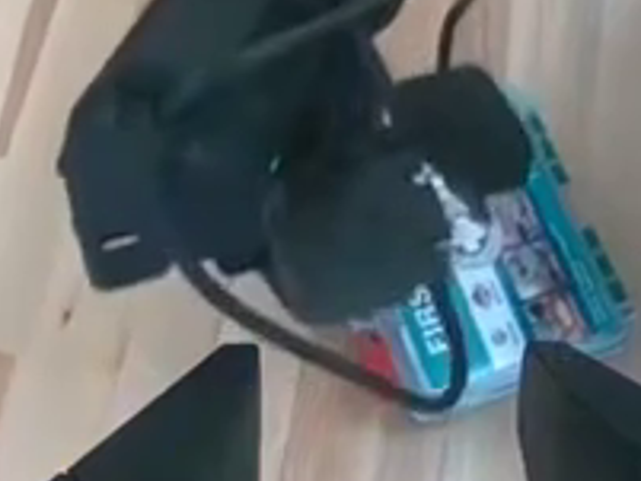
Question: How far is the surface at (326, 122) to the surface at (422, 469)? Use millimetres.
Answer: 222 millimeters

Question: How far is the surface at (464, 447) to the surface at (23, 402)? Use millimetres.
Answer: 216 millimeters

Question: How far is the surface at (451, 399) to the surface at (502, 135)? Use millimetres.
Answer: 132 millimeters

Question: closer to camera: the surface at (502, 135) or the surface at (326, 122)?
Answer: The surface at (326, 122)

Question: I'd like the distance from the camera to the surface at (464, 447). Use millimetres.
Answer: 514 millimeters

